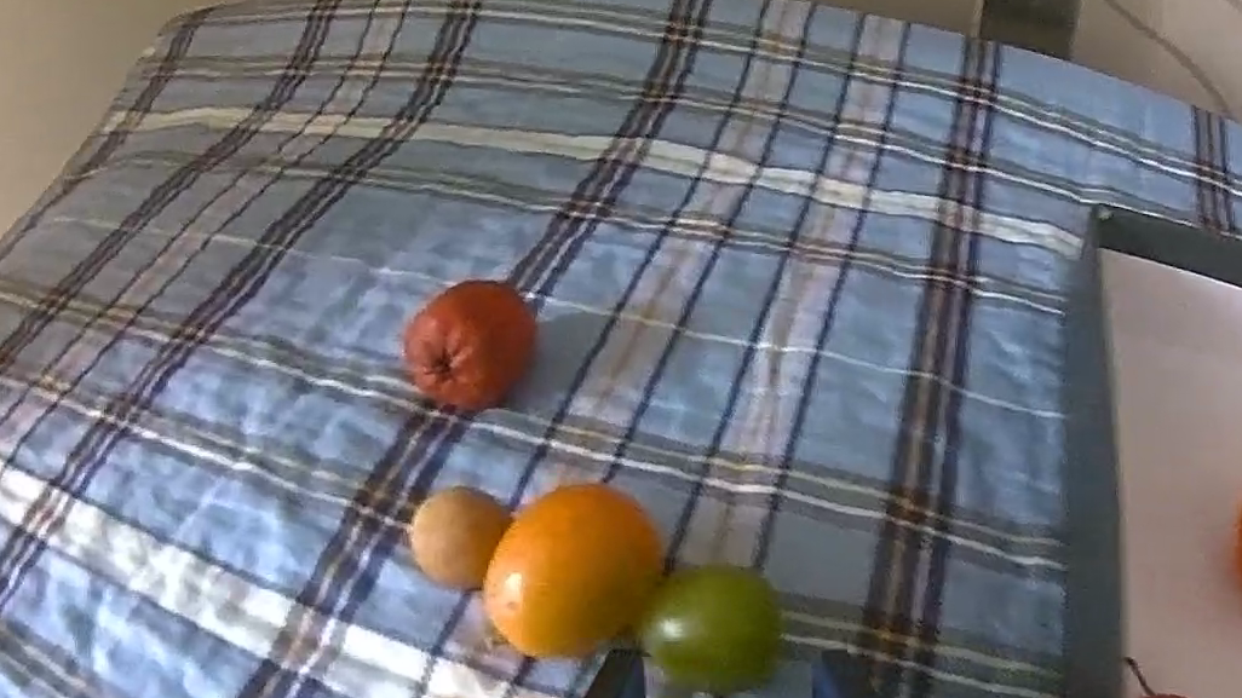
Query: Which is farther out, the fruit-holding box at (1219, 361) or the green fruit at (708, 628)? Return JSON.
Result: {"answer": "fruit-holding box"}
Query: Looking at the green fruit at (708, 628), how wide is it, in metres? Return JSON.
Result: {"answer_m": 0.027}
Query: Check whether the width of the red fruit at (472, 339) is under 0.055 metres. Return JSON.
Result: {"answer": true}
